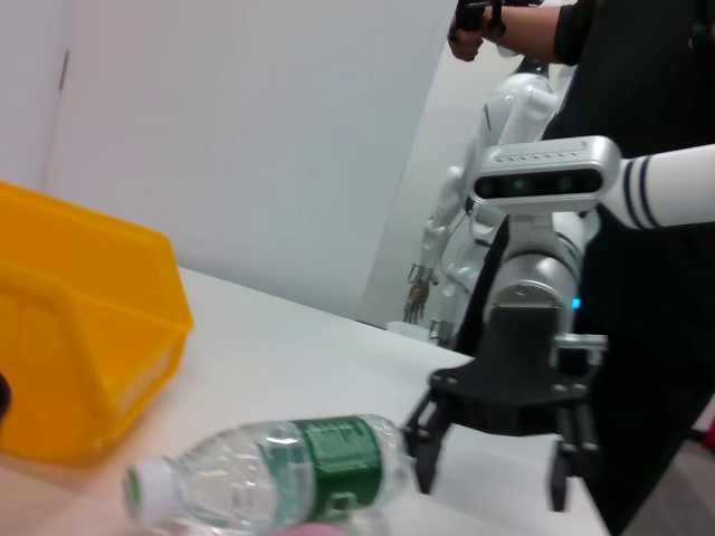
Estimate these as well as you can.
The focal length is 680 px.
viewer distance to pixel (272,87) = 77.0 centimeters
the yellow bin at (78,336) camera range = 36.9 centimeters
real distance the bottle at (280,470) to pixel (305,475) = 1.5 centimeters
